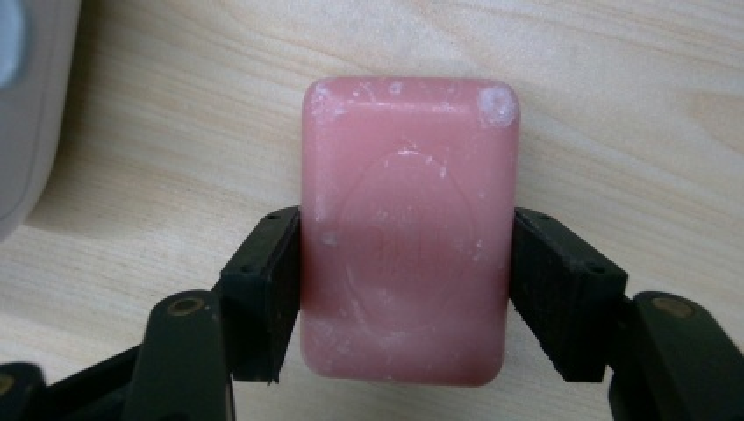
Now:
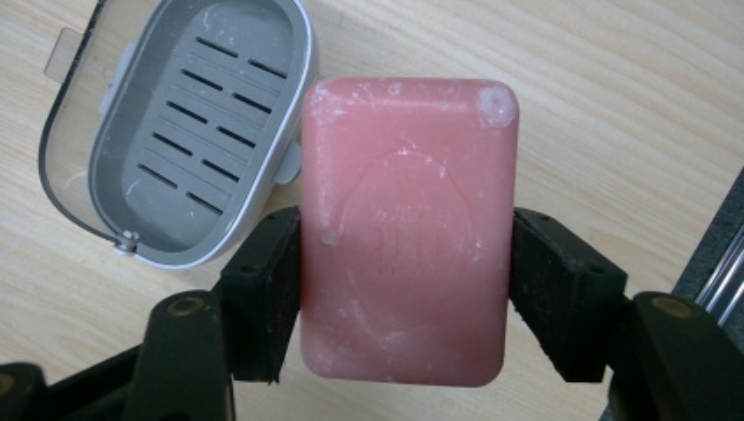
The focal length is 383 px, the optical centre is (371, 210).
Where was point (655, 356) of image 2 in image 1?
on the gripper
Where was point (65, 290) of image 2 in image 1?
out of view
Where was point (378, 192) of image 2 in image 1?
moved
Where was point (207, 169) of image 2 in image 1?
out of view
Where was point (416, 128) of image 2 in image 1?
moved
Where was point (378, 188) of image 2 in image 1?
moved
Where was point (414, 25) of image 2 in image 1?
out of view
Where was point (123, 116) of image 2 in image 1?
out of view
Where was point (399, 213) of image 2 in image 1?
moved
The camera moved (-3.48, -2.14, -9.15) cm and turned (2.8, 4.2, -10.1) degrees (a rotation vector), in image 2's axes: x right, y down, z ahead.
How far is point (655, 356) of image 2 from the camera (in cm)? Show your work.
Match in image 1: it moves with the camera, so can't triangulate
Depth ~ 5.6 cm
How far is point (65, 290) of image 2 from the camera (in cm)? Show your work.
Match in image 1: out of view, so can't triangulate
Depth ~ 21.1 cm
